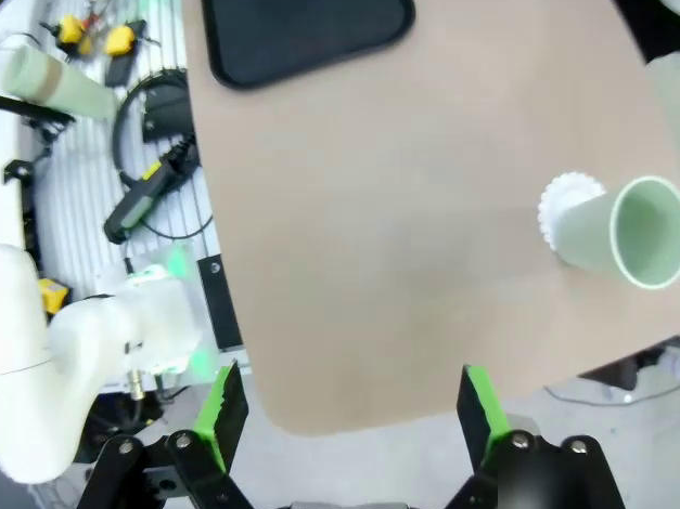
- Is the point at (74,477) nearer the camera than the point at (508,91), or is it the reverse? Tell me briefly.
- The point at (508,91) is nearer the lens.
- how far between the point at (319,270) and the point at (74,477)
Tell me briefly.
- Roughly 2245 millimeters.
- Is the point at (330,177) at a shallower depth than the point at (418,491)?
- Yes
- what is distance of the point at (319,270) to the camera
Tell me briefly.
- 438 millimeters, roughly.
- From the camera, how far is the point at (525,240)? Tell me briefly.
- 400 millimeters from the camera.
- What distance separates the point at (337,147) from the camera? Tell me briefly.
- Estimated at 432 millimeters.
